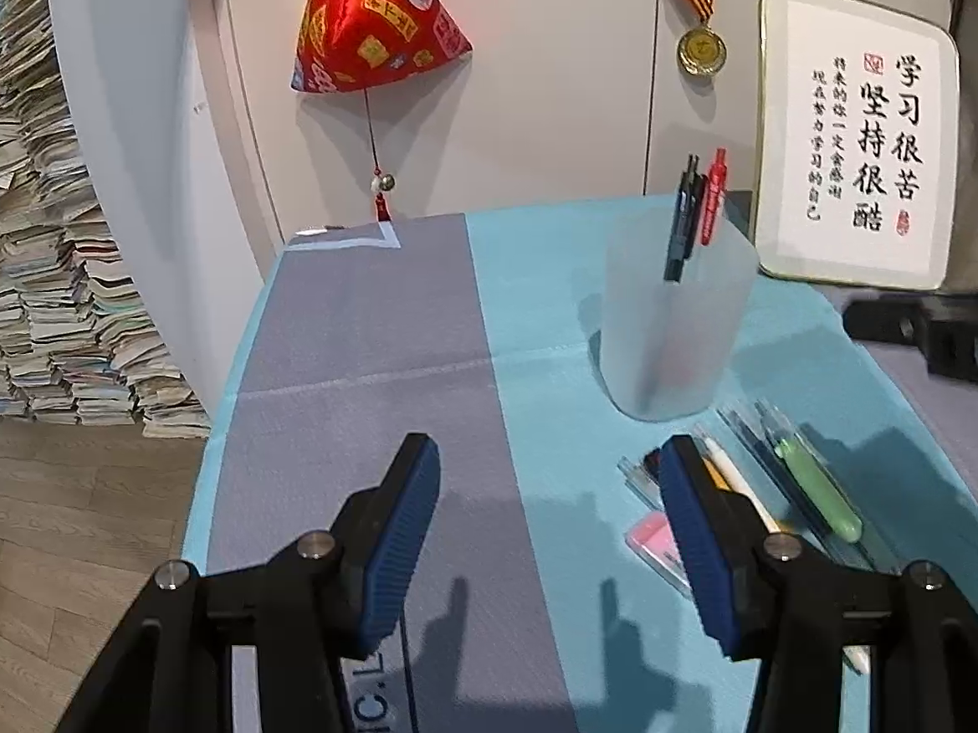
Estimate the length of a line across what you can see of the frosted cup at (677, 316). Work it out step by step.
True size ≈ 6.8 cm
Endpoints: (602, 302), (737, 328)
Size in pixels = √((737 − 602)² + (328 − 302)²) = 137 px
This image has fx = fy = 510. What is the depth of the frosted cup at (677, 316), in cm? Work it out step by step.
Depth = focal length × true size ÷ size in pixels = 510 × 6.8 ÷ 137 = 25.3 cm
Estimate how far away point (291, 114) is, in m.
0.545
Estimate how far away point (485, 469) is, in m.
0.250
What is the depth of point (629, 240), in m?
0.244
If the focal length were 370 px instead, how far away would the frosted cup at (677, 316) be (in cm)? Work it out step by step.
Depth = focal length × true size ÷ size in pixels = 370 × 6.8 ÷ 137 = 18.4 cm
